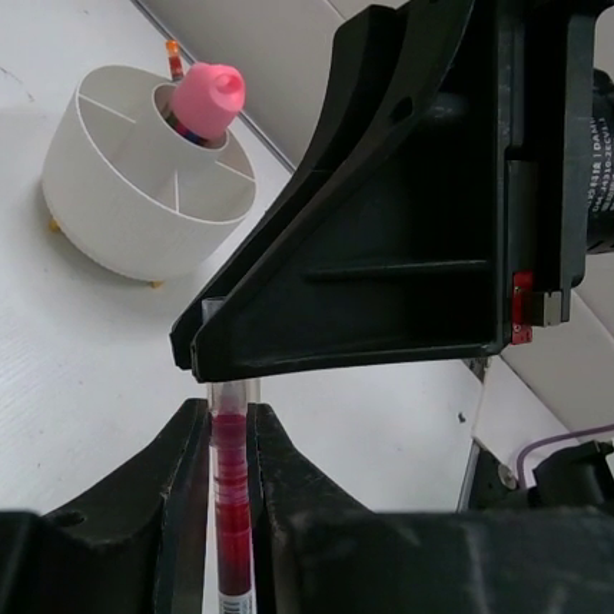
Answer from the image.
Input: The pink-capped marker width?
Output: roughly 0.042 m
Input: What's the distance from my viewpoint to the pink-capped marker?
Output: roughly 0.361 m
